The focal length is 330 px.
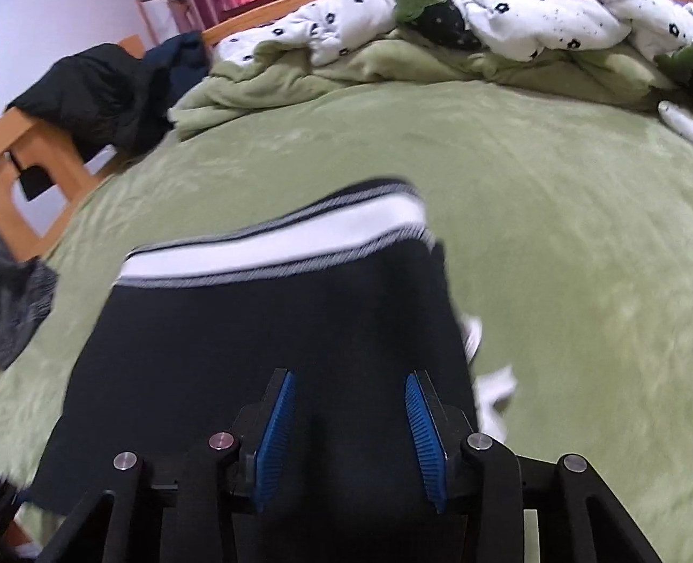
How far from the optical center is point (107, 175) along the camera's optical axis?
2.481ft

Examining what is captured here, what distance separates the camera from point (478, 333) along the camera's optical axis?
0.213 m

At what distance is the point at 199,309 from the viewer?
224 mm

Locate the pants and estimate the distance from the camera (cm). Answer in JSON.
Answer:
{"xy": [258, 359], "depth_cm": 18.3}

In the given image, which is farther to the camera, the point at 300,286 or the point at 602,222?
the point at 602,222

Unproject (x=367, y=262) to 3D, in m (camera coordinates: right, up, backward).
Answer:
(0.012, 0.011, -0.195)

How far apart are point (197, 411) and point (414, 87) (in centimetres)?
63.5

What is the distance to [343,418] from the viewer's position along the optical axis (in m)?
0.145

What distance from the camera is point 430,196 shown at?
1.061ft

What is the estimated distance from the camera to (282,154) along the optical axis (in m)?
0.480

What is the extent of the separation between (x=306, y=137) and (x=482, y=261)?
368 mm

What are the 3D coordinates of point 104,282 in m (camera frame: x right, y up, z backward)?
(-0.362, 0.002, -0.400)

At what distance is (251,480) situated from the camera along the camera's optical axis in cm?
6.4

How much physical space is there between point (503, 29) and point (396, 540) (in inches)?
26.01

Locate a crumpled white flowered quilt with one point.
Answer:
(532,21)

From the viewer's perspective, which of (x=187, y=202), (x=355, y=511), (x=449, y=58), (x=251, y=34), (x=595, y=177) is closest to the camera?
(x=355, y=511)

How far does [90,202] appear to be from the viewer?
66.8cm

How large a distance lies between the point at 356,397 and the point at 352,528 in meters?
0.062

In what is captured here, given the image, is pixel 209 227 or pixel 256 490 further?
pixel 209 227
